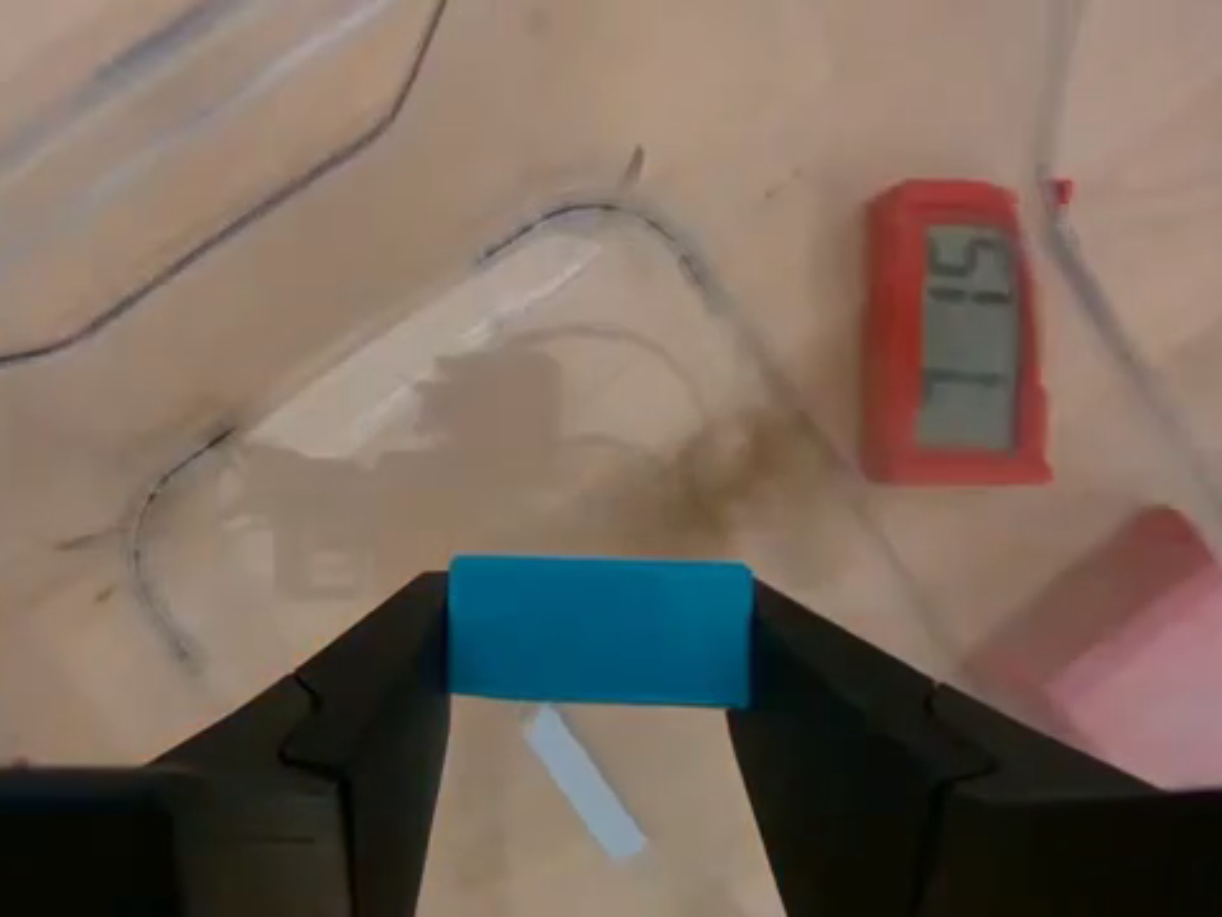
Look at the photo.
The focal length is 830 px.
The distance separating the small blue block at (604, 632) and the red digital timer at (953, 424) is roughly 118 millimeters.
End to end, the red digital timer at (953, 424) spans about 63 millimeters.
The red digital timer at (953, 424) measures 35 millimeters across.
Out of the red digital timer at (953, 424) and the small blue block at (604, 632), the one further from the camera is the red digital timer.
